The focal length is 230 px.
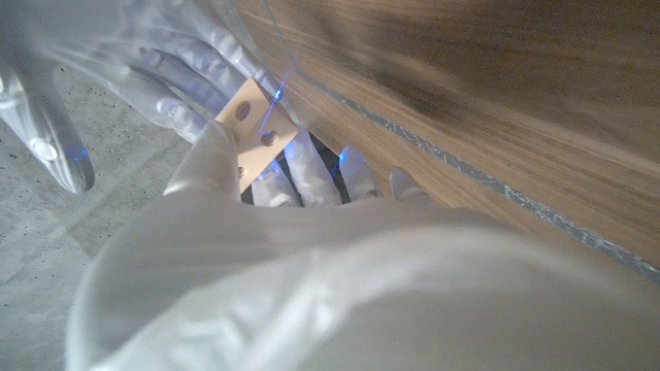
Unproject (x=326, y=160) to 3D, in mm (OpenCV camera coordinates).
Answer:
(4, -85, 672)

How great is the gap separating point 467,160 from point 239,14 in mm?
580

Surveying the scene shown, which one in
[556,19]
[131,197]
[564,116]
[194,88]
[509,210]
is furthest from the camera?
[131,197]

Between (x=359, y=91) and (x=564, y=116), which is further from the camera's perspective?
(x=359, y=91)

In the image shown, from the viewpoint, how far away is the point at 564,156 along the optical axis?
14.7 centimetres

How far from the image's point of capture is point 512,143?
172mm

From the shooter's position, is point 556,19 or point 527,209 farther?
point 527,209

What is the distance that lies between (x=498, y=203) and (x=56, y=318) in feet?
3.754

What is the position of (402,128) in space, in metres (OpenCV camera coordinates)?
(0.095, -0.071, 0.280)

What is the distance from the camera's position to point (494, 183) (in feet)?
0.701

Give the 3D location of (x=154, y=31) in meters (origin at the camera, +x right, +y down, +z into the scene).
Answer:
(-0.117, -0.101, 0.157)

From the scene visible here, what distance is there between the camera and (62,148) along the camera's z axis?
152 mm

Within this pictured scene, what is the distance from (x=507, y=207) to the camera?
220 millimetres

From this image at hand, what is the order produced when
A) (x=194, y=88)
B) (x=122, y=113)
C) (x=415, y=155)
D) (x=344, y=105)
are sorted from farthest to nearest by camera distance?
(x=122, y=113)
(x=344, y=105)
(x=415, y=155)
(x=194, y=88)

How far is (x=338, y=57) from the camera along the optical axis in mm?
295

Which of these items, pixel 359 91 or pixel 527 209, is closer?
pixel 527 209

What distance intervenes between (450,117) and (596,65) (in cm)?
9.8

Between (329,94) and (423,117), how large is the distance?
0.209 meters

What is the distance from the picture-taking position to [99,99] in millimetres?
498

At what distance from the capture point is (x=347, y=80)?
31.8 centimetres

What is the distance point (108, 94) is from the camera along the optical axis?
501mm

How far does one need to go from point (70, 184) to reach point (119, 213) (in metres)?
0.604

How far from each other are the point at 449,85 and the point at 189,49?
0.202 meters
